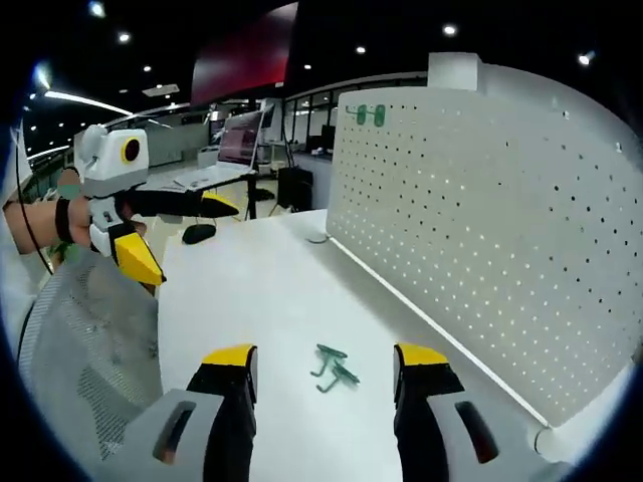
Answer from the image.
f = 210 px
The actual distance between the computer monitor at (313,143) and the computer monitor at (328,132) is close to 25.7 centimeters.
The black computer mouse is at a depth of 47.3 centimeters.
